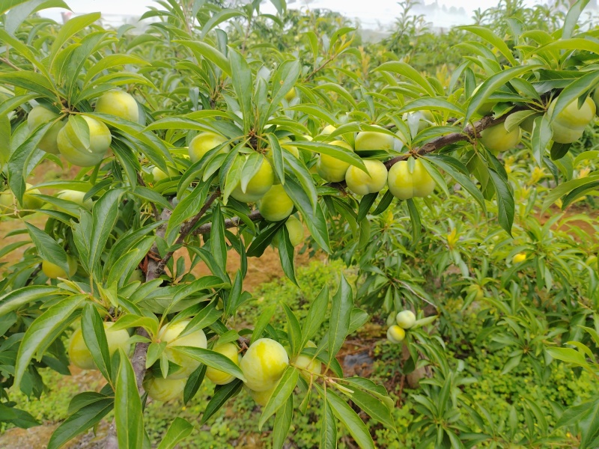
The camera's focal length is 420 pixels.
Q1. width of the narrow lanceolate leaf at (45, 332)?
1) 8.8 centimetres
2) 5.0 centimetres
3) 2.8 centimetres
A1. 3

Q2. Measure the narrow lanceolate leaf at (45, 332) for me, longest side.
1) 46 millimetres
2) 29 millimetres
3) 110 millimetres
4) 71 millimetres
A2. 3

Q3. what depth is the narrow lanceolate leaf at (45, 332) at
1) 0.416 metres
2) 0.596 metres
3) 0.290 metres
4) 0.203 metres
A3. 1

